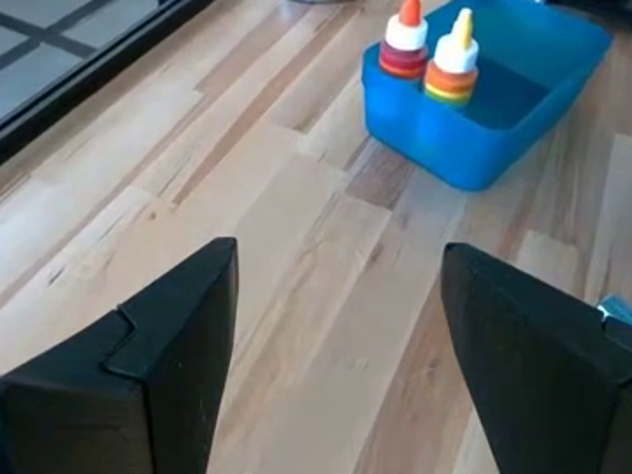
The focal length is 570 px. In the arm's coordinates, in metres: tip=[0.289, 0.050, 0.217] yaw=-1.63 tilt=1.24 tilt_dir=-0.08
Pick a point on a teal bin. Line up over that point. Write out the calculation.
Teal bin: at (543, 46)
Going straight down, the gripper lands: below the image
Gap right in the image ≈ 0.207 m
Gap up in the image ≈ 0.373 m
Image right, in the arm's axes = (cos(yaw), sin(yaw)) = (cos(-1.63), sin(-1.63)) = (-0.059, -0.998)
Image up, in the arm's axes = (-sin(yaw), cos(yaw)) = (0.998, -0.059)
Move = gap right * image right + gap up * image up = 0.207 * (-0.059, -0.998) + 0.373 * (0.998, -0.059) = (0.360, -0.229) m
Goal = tip + move = (0.289, 0.050) + (0.360, -0.229) = (0.649, -0.179) m
Distance to move = sqrt(0.360^2 + (-0.229)^2) = 0.427 m
Lined up before moving (within 0.02 m)? 0.427 >= 0.02, so no
